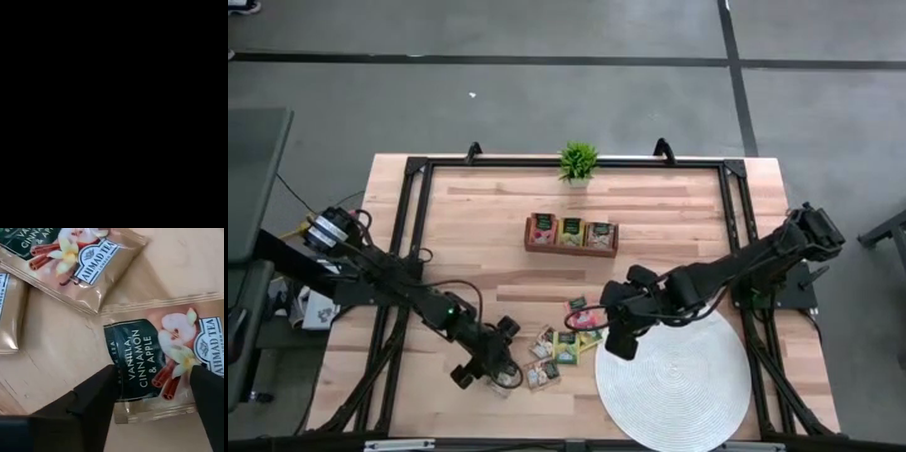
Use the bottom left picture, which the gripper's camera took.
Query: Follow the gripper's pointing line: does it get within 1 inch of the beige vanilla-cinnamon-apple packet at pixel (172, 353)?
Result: yes
